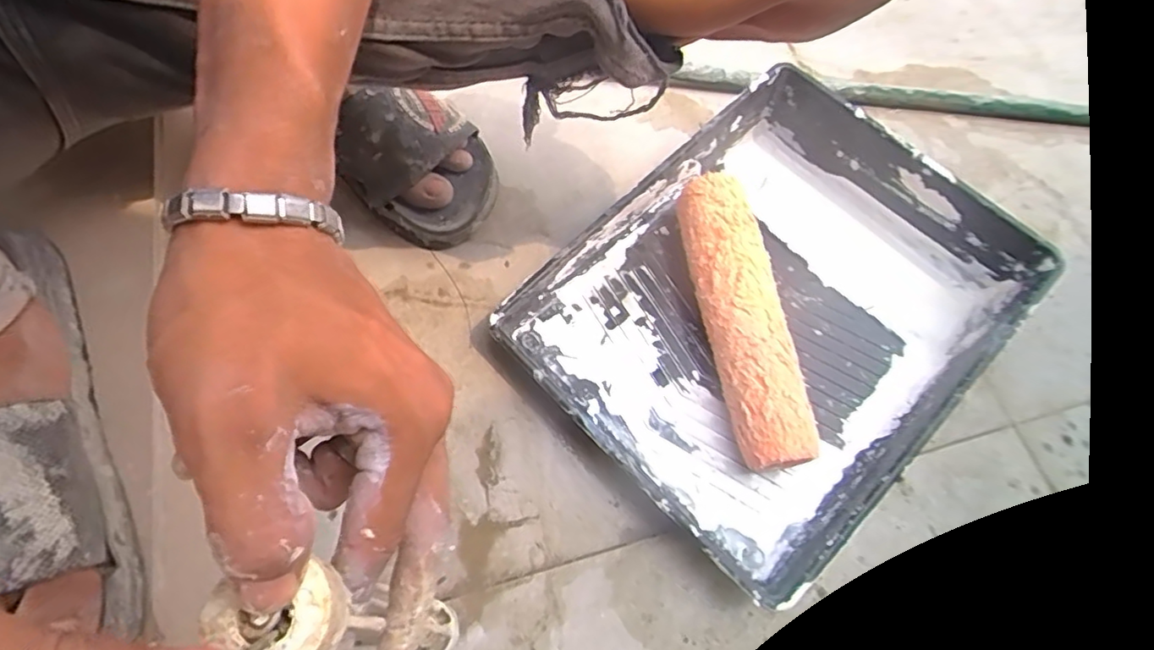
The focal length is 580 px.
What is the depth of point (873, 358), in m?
0.434
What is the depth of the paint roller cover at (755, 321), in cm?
45.1
